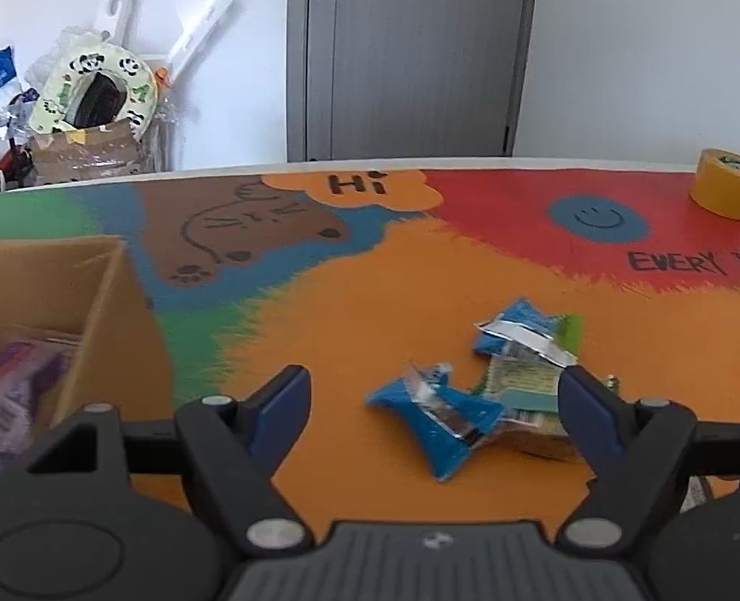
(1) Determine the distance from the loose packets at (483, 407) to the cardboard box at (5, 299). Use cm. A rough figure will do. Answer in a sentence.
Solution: The Euclidean distance from the loose packets at (483, 407) to the cardboard box at (5, 299) measures 23cm.
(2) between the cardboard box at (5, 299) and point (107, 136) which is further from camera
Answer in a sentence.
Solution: For the cardboard box at (5, 299) versus point (107, 136), the deeper object is point (107, 136).
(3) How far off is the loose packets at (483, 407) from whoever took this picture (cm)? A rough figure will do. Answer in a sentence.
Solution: In this image, the depth of the loose packets at (483, 407) is roughly 24cm.
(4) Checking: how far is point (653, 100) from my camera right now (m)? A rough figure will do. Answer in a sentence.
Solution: Seen from the camera, point (653, 100) lies at a depth of 1.11m.
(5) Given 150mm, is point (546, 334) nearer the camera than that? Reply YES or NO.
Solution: NO
